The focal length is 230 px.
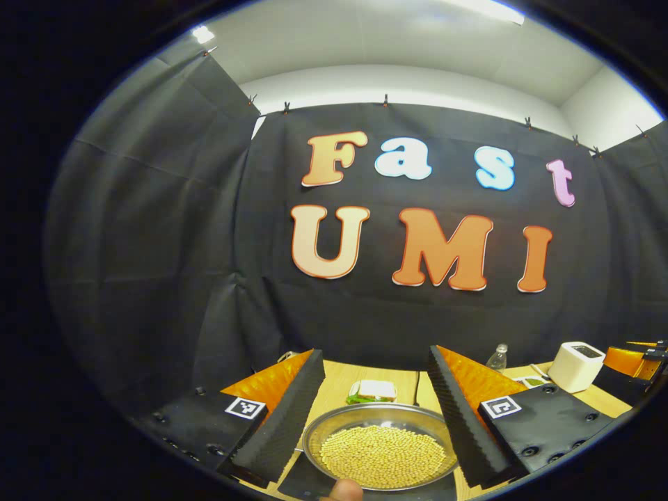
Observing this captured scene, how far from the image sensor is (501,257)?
622mm

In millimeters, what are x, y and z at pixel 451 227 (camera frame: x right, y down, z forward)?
(408, -92, 699)

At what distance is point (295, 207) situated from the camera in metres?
0.91

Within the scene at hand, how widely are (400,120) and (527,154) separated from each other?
58.3 cm

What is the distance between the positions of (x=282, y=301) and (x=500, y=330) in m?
0.90

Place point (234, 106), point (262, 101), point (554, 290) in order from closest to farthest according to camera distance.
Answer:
point (554, 290), point (234, 106), point (262, 101)

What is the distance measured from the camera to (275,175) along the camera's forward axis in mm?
965

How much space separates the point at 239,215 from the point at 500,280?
1136mm

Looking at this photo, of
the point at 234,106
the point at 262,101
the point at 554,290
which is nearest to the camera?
the point at 554,290

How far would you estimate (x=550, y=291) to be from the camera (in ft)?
1.73

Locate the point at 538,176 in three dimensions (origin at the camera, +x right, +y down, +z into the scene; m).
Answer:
(0.791, -0.347, 0.554)

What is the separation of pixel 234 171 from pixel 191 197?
312mm

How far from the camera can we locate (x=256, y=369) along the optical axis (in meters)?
0.94

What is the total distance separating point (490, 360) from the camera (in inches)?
16.34

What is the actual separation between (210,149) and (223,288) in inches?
27.00

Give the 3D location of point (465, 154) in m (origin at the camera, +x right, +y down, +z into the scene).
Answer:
(0.497, -0.433, 0.682)

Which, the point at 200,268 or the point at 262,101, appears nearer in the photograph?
the point at 200,268

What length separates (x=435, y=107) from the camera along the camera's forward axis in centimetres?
73.1

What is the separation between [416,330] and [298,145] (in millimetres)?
1028

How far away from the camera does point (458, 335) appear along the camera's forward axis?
2.200ft

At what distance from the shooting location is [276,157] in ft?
3.15

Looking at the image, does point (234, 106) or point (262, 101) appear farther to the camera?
point (262, 101)

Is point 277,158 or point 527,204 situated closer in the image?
point 527,204
